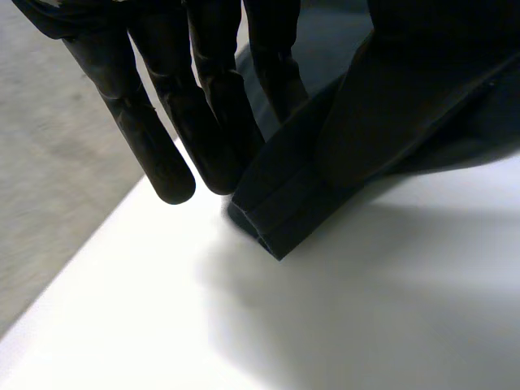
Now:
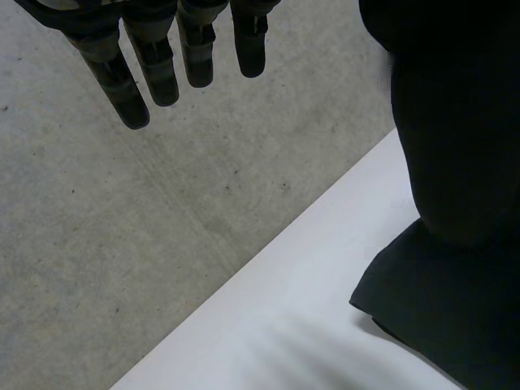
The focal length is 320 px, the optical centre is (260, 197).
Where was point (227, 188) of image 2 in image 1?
[76, 97]
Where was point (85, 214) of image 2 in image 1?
out of view
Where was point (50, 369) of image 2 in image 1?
out of view
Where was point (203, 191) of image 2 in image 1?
[38, 102]
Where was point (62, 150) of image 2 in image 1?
out of view
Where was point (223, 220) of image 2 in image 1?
[81, 142]
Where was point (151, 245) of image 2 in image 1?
out of view
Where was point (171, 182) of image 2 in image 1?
out of view
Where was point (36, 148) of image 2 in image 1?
out of view
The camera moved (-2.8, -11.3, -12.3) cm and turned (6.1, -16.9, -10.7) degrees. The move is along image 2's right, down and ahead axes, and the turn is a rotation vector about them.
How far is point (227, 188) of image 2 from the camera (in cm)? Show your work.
In image 1: (76, 97)
Lens distortion: small
Corrected for the turn = (76, 97) rotated by (-6.1, 16.9, 10.7) degrees = (204, 122)
Shift in y = 122 - 188 = -66 px
Pixels from centre = 122 - 197 = -75 px
Depth = (focal length * move down - pixels from centre * move ahead) / shift = (320 * (-11.3) - (-75) * (-12.3)) / (-66) = (-3616 - 922.5) / (-66) = -4538.5 / (-66) = 68.8 cm
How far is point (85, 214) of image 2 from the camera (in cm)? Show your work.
In image 1: out of view, so can't triangulate
Estimated depth ~ 56.8 cm
